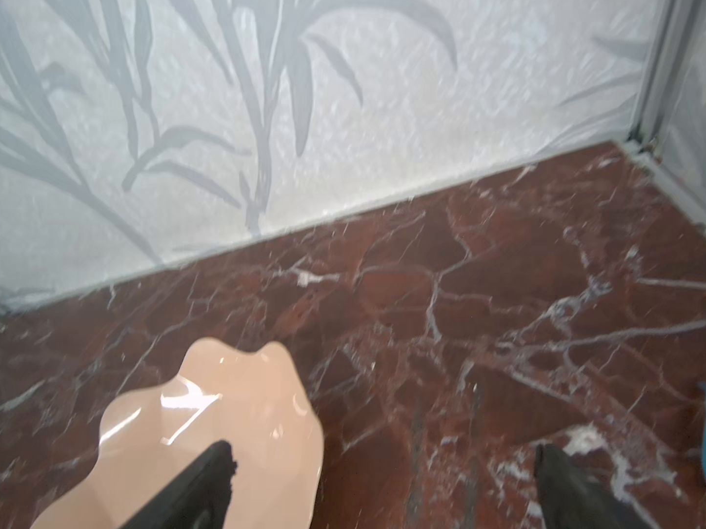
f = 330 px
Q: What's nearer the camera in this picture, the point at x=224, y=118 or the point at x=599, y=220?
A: the point at x=599, y=220
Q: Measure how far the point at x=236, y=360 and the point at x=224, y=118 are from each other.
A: about 0.304 m
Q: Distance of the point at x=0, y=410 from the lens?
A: about 0.517 m
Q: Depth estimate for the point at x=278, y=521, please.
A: about 0.264 m
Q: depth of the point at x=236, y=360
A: about 0.343 m
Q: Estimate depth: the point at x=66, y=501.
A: about 0.304 m
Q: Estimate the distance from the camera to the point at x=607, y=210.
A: about 0.349 m
